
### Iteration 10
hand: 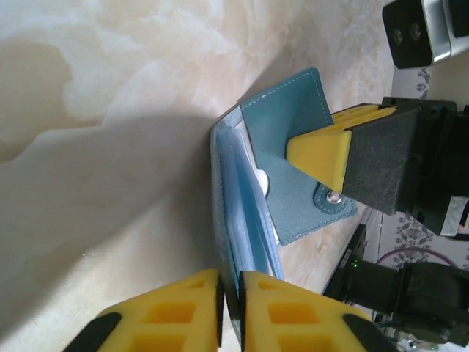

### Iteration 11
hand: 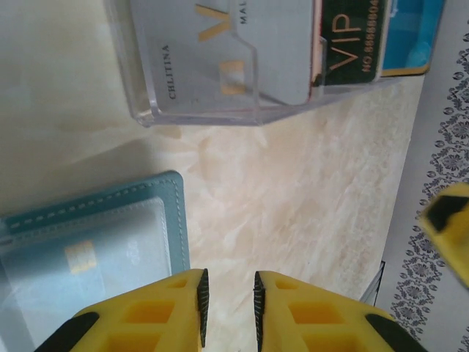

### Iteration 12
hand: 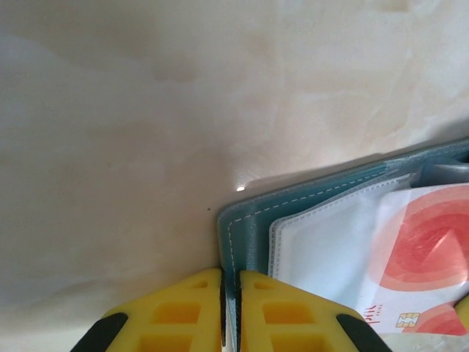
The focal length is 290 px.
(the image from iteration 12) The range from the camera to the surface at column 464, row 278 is five inches.
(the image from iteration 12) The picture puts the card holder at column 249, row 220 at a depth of three inches.
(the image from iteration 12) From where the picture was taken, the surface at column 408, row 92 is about three inches away.
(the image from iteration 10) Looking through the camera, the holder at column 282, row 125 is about seven inches away.
